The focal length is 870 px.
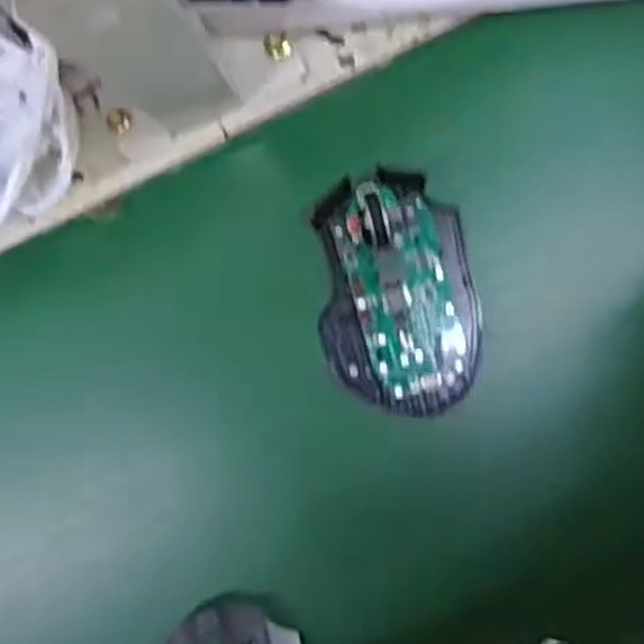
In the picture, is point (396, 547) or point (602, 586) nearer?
point (602, 586)

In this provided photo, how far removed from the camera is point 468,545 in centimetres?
48.2

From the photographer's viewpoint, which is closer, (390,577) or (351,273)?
(351,273)

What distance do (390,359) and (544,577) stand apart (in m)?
0.151

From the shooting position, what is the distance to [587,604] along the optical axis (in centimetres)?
44.7

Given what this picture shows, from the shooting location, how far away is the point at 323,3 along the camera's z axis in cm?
40.8

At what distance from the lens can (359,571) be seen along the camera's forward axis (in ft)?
1.633

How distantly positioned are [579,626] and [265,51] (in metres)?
0.325

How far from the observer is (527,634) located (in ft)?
1.506

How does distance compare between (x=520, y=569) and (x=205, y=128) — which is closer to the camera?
(x=205, y=128)

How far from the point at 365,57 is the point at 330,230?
84mm

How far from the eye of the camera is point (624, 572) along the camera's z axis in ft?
1.445

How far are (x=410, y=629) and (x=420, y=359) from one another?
0.166 metres

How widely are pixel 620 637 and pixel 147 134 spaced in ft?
1.106

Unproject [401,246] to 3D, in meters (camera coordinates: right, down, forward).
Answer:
(0.037, -0.035, 0.415)

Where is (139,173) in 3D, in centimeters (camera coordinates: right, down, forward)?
(-8.9, -7.2, 42.0)

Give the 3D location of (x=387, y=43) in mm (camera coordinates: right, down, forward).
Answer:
(30, -131, 416)

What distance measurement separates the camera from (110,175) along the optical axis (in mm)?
421

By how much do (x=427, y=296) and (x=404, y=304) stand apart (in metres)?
0.012

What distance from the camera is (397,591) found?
48.9cm

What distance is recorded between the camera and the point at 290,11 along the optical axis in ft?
1.332
